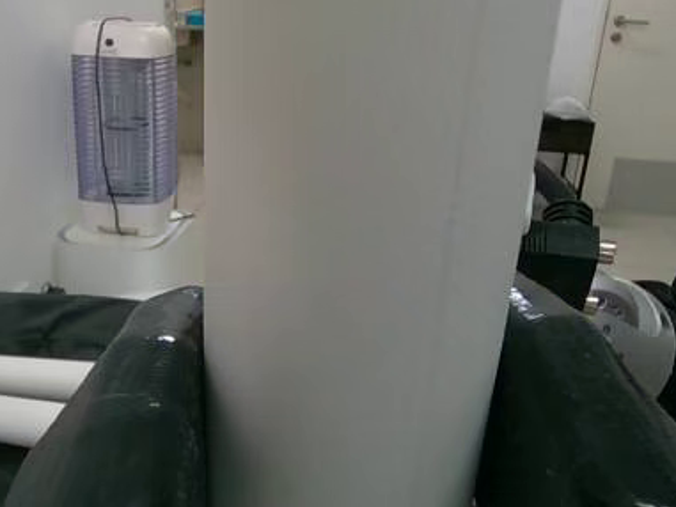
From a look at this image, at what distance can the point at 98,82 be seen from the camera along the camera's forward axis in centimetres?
88.1

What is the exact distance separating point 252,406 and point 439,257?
0.024m

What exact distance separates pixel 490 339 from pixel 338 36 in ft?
0.106

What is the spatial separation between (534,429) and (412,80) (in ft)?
0.112

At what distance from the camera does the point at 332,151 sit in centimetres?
6.2

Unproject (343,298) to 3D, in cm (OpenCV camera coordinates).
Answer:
(0.0, 0.4, 6.5)

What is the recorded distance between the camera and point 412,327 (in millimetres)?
66

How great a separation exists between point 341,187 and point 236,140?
1.1cm

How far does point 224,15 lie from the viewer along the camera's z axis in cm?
6.5

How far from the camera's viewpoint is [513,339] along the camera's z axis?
0.253ft

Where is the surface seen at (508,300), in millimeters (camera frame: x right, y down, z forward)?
(17, 5, 73)

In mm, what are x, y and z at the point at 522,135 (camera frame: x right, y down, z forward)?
(16, -11, 67)

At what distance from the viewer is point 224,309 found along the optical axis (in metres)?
0.071

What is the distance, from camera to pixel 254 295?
68mm

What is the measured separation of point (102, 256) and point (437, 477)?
0.906 metres

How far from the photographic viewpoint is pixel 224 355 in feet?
0.238

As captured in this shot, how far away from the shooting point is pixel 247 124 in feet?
0.213

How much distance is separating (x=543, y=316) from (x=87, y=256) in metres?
0.922
